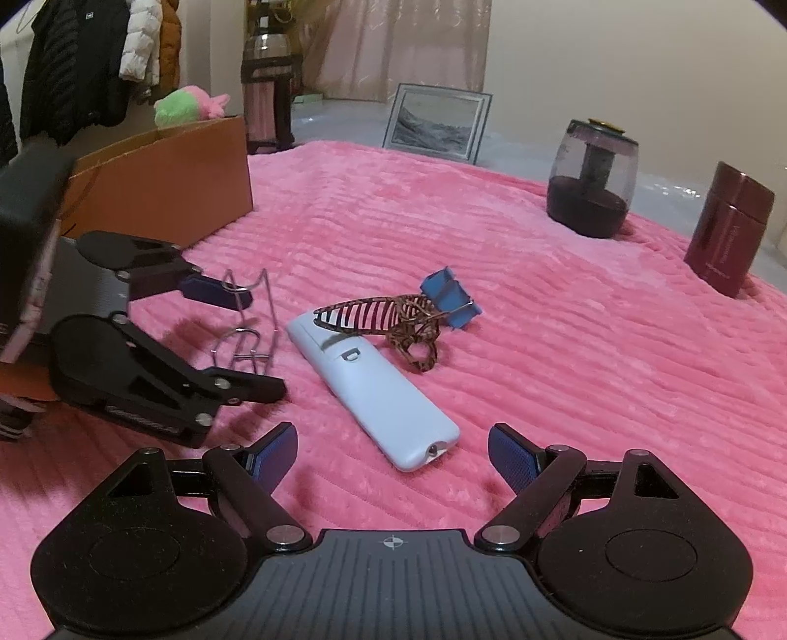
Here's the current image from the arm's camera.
- What width must the gripper clear to close on the white remote?
- 3.7 cm
- What's the z-distance of the pink bed cover from the camera?
- 25.4 cm
- Estimate the blue clip at x=441, y=287's real width, not how big it looks in the image.
- 2.2 cm
- What's the real length of the blue clip at x=441, y=287, longest dimension?
- 4.1 cm
- Of the cardboard box at x=178, y=183 and the blue clip at x=441, y=287, which one is farther from the camera?
- The cardboard box
- need distance the pink bed cover at x=599, y=347 to the white remote at x=397, y=416
- 17.6 cm
